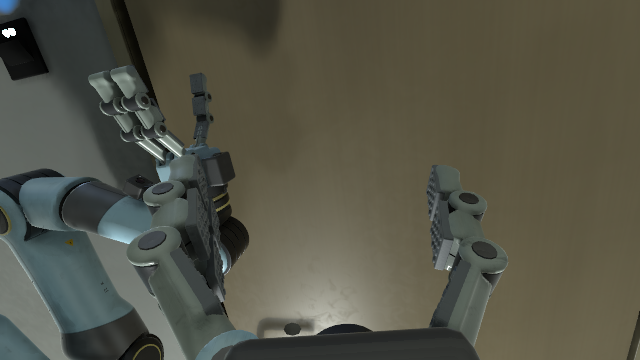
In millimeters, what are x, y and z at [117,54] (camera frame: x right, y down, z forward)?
(-357, -221, 470)

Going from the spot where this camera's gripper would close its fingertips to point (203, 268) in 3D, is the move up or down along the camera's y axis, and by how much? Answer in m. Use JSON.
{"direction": "down", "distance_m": 0.032}

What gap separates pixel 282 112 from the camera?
0.455m

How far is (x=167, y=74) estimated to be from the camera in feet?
1.547

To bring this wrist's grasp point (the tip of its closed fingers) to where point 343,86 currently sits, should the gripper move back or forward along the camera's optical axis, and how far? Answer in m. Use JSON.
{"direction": "forward", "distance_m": 0.277}

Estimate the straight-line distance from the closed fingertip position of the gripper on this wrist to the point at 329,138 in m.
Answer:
0.318

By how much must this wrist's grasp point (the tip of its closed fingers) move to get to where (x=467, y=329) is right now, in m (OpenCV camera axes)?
(0.041, 0.039, -0.072)

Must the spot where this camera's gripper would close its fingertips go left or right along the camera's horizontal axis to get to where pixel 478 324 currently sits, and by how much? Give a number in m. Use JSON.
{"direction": "right", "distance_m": 0.046}

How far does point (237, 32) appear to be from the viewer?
42.6 centimetres

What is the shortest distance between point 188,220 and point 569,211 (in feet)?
1.804

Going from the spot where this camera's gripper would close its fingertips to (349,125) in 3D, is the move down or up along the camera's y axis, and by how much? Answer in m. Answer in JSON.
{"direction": "up", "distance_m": 0.093}

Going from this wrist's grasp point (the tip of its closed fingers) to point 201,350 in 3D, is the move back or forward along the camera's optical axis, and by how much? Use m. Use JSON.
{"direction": "back", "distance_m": 0.091}

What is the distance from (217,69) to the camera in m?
0.452

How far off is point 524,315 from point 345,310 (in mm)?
335

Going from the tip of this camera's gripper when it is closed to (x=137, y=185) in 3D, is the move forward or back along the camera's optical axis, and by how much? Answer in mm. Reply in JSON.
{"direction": "forward", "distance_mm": 204}

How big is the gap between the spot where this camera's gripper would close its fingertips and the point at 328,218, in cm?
36.7

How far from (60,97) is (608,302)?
1079mm

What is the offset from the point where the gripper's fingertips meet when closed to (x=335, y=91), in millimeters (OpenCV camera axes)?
(25, -144, 282)

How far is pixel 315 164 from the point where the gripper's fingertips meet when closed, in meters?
0.331

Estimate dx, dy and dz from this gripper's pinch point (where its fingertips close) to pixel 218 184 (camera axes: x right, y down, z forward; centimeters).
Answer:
(-12.3, 0.3, 17.7)
